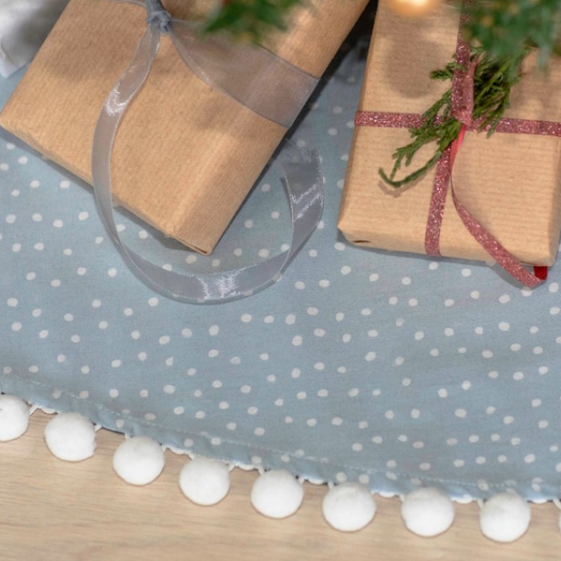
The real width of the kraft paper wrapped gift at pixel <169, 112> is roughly 5.7 inches.
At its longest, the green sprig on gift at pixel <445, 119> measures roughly 4.2 inches.
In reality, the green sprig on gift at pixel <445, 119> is 1.9 inches wide.
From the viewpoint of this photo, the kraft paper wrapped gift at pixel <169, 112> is 37.0 inches away.
